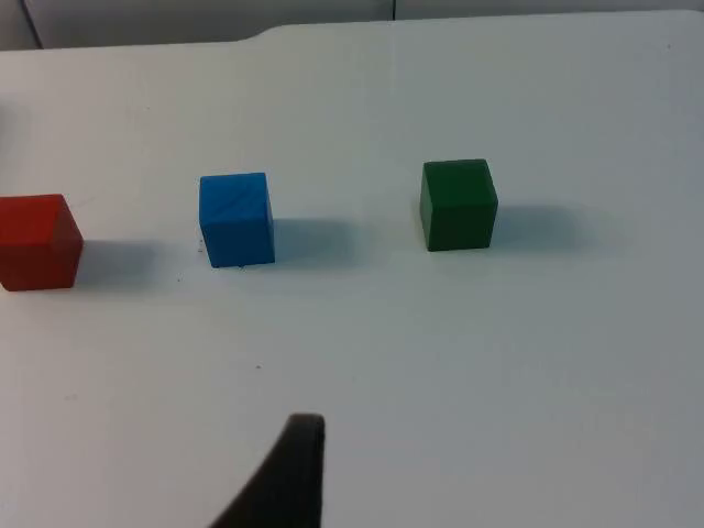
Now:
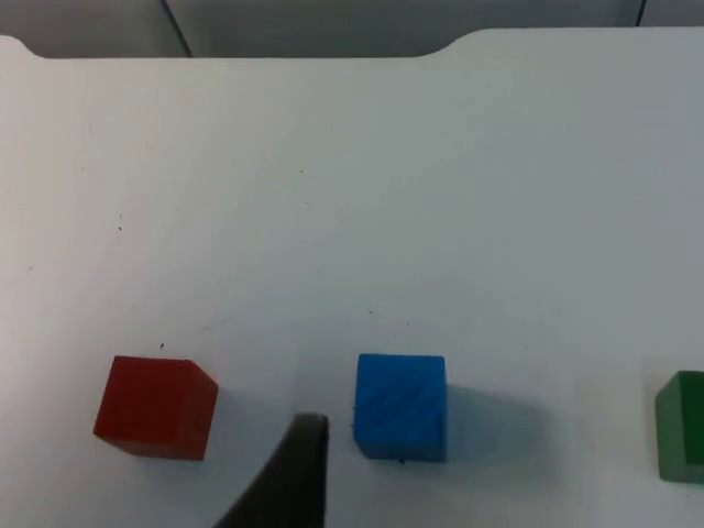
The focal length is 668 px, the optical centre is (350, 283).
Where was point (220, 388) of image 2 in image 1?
[85, 241]
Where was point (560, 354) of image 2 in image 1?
[354, 193]
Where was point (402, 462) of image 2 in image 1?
[241, 266]
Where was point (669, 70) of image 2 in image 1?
[414, 38]
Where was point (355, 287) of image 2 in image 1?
[197, 170]
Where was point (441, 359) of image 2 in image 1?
[263, 174]
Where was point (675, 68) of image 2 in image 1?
[418, 37]
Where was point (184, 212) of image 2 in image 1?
[45, 136]
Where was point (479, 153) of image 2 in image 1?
[286, 87]
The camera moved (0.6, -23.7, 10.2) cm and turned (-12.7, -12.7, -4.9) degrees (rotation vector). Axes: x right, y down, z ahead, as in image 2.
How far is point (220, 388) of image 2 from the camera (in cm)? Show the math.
Match in image 1: (85, 241)
Lens distortion: small
Without the rotation = (85, 241) rotated by (12.7, 12.7, 4.9) degrees = (249, 78)
Disparity in y = 78 - 388 = -310 px
Pixels from centre = 78 - 283 = -205 px
Depth = (focal length × move down - pixels from centre × move ahead) / disparity = (668 × (-23.7) - (-205) × 10.2) / (-310) = (-15831.6 - (-2091)) / (-310) = -13740.6 / (-310) = 44.3 cm
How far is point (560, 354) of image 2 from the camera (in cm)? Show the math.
Match in image 1: (354, 193)
Lens distortion: small
Without the rotation = (354, 193) rotated by (12.7, 12.7, 4.9) degrees = (525, 37)
Disparity in y = 37 - 354 = -317 px
Pixels from centre = 37 - 283 = -246 px
Depth = (focal length × move down - pixels from centre × move ahead) / disparity = (668 × (-23.7) - (-246) × 10.2) / (-317) = (-15831.6 - (-2509.2)) / (-317) = -13322.4 / (-317) = 42.0 cm
